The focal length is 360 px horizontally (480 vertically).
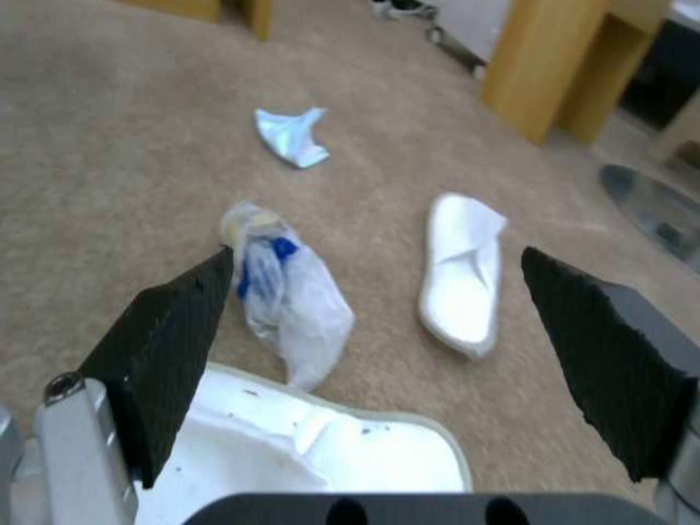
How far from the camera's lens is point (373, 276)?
0.425 m

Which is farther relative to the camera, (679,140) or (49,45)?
(679,140)

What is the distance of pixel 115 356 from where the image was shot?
7.4 centimetres

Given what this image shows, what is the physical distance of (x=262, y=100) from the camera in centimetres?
61.8

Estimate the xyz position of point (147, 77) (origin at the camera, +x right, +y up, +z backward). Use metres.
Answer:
(-0.314, 0.213, -0.544)

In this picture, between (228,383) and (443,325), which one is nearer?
(228,383)

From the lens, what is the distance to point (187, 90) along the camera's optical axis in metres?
0.561

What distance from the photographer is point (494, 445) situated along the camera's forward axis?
1.107ft

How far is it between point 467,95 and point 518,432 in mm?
911

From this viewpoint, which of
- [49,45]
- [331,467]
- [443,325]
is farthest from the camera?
[49,45]

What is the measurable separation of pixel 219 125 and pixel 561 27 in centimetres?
85.6

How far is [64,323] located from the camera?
0.274 m

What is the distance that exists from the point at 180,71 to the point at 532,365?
2.060ft

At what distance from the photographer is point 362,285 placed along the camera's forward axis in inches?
16.13

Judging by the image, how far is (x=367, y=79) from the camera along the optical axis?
2.886 ft

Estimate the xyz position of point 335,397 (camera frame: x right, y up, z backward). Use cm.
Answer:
(-1.4, -9.0, -31.2)

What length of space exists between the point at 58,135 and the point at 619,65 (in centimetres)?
134.3

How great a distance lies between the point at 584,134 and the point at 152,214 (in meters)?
1.286

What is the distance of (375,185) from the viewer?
560 millimetres

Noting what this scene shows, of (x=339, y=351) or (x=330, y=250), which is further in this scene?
(x=330, y=250)

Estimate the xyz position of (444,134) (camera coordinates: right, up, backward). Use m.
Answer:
(0.214, 0.218, -0.810)

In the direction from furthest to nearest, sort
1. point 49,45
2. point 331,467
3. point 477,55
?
point 477,55 > point 49,45 > point 331,467

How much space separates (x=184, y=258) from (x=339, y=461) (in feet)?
0.700
